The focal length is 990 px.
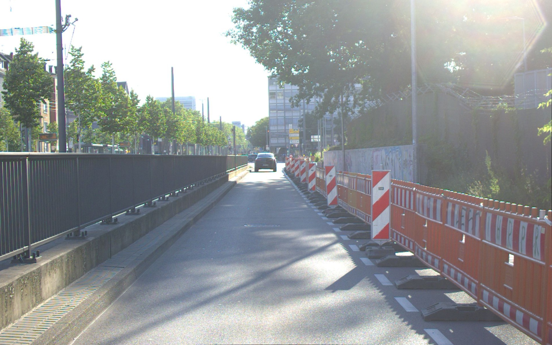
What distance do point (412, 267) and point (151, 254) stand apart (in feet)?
12.0

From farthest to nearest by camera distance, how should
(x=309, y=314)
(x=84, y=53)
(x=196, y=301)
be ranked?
1. (x=84, y=53)
2. (x=196, y=301)
3. (x=309, y=314)

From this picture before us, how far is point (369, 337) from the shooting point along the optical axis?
8328 mm

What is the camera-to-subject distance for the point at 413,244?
14413 millimetres

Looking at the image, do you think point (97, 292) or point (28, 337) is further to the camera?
point (97, 292)

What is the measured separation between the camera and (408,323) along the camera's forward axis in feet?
30.1

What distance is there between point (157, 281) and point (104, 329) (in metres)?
3.39

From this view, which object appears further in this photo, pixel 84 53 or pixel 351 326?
pixel 84 53

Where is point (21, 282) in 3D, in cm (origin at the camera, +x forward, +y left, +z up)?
(797, 205, -91)

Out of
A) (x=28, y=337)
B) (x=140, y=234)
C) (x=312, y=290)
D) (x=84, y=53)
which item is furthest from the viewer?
(x=84, y=53)

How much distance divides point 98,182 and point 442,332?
5.59 m

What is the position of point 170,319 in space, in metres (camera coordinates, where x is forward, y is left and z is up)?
(9.49, 1.00, -1.44)

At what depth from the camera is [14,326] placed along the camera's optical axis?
771 cm

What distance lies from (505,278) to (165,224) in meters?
10.7

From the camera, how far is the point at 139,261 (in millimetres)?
12943

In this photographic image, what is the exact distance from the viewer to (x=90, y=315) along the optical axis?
8648 millimetres

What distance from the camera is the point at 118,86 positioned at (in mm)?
57247

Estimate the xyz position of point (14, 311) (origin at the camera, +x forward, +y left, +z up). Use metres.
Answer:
(7.71, 2.03, -1.11)

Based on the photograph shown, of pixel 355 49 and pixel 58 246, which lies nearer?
pixel 58 246

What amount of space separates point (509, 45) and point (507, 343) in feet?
208

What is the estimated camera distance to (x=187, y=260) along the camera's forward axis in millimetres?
14378

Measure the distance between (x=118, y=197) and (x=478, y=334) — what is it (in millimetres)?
6927

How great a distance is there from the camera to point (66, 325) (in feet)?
26.6
